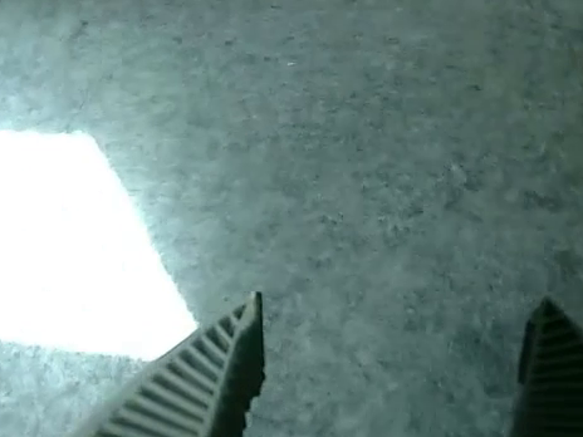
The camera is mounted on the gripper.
### Checking: how far is the spot at pixel (207, 394) from the spot at pixel (539, 165)? [cm]
Approximately 25.3 centimeters

### Would the spot at pixel (118, 315) be farther from the viewpoint than the spot at pixel (207, 394)?
Yes

### Tell me how far into the scene the spot at pixel (476, 160) sits, measured from the camera. [cm]
Approximately 30.1 centimeters

### Could you estimate how far the spot at pixel (539, 165) is from the camera? [cm]
Approximately 29.4 centimeters

### Distance from camera to the spot at pixel (83, 359): does it exceed 20 centimeters?
Yes

### What distance separates the spot at pixel (63, 403) from the spot at pixel (118, 315)? [cm]
Approximately 4.6 centimeters

### Say the depth of the spot at pixel (63, 403). [cm]
Approximately 27.3 centimeters

